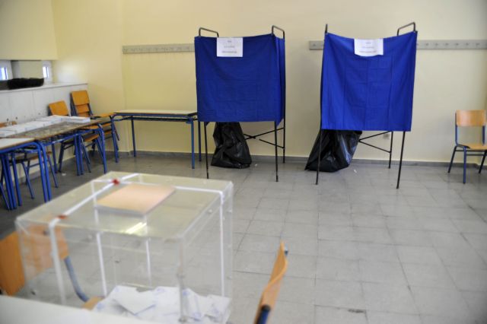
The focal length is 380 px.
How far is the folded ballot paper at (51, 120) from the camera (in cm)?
508.5
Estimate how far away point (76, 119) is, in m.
5.037
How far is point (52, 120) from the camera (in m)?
5.060
